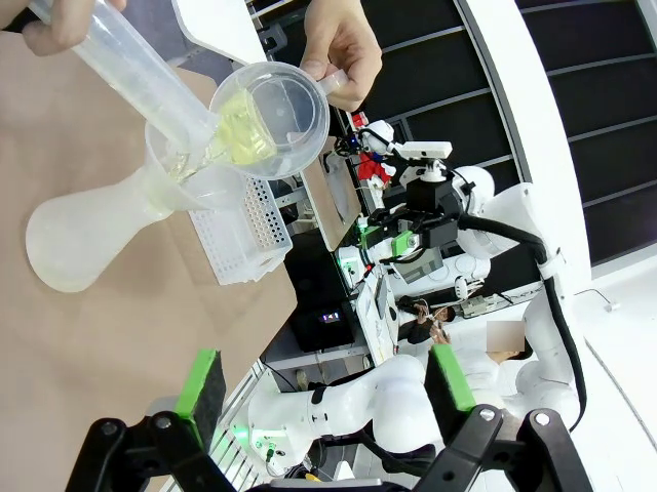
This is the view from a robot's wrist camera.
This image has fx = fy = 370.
Operator: Tell me the distance from the viewpoint to the spot at (619, 309).
A) 3.31 meters
B) 1.53 meters
Robot: A)
Operator: Range to the spot at (537, 93)?
A) 1.20 meters
B) 1.75 meters
C) 3.77 meters
D) 2.57 meters
Robot: C)
Operator: Estimate the real-world distance between the spot at (619, 309) and the spot at (373, 314).
A) 3.39 meters
B) 6.52 meters
Robot: A)
